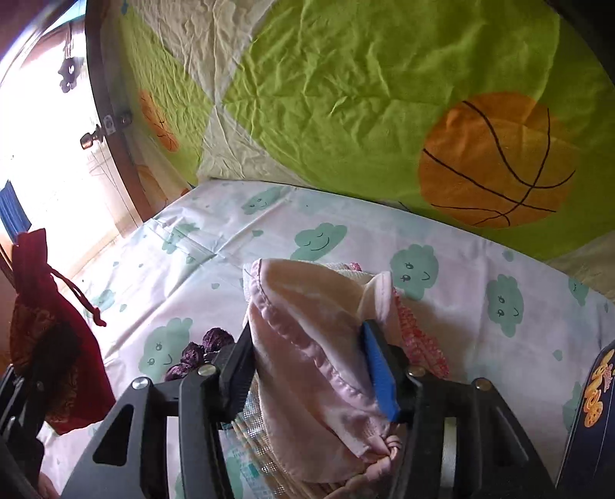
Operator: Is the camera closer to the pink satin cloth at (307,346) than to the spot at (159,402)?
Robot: No
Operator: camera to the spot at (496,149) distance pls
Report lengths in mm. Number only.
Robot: 123
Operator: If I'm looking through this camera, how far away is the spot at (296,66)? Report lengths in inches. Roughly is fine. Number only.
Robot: 6
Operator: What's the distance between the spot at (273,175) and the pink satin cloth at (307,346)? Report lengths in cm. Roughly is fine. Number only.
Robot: 27
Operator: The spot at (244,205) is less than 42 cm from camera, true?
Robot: Yes
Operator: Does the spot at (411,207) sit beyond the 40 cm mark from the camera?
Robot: No
